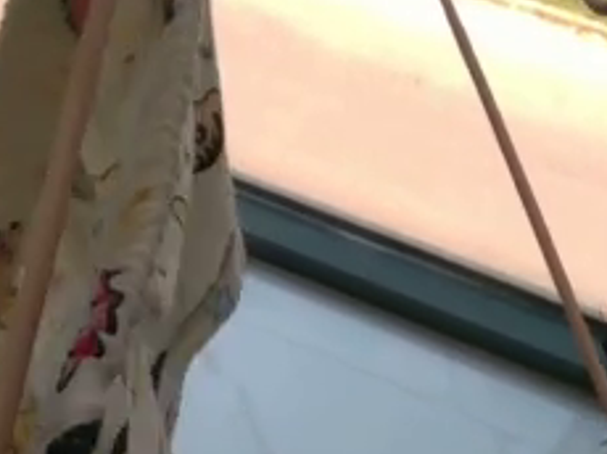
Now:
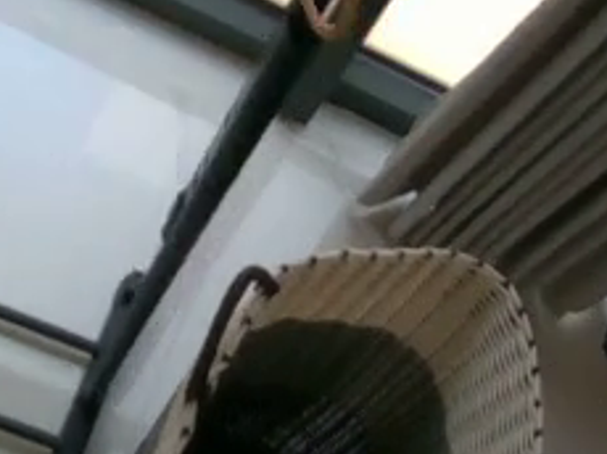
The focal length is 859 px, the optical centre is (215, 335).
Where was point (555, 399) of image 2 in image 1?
out of view
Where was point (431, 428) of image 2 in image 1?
out of view
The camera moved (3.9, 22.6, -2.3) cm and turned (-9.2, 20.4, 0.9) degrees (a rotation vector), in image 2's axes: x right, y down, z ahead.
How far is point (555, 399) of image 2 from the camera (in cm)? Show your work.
Same point in image 1: out of view, so can't triangulate
Depth ~ 130.4 cm
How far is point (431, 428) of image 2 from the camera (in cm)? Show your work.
Same point in image 1: out of view, so can't triangulate
Depth ~ 94.2 cm
